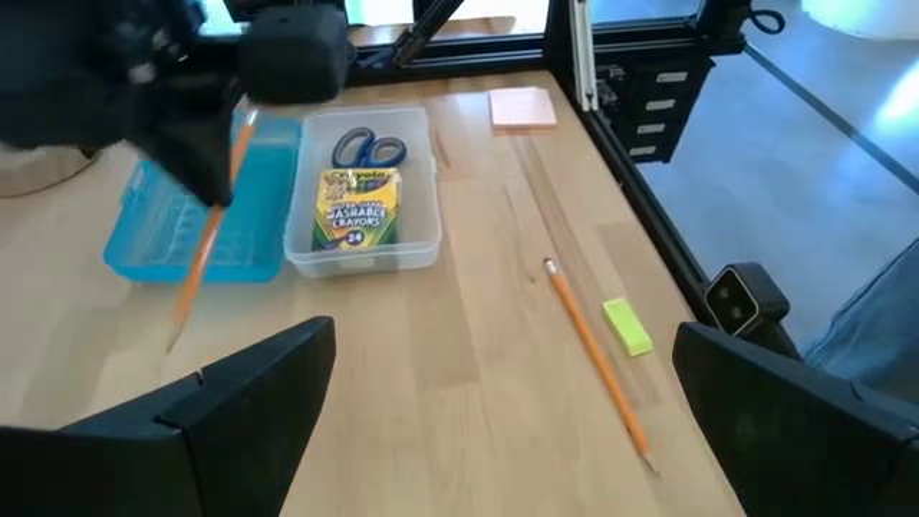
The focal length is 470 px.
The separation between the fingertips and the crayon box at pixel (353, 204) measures 12.9 in.
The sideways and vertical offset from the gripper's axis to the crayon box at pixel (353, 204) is 4.3 in left and 1.4 in down.
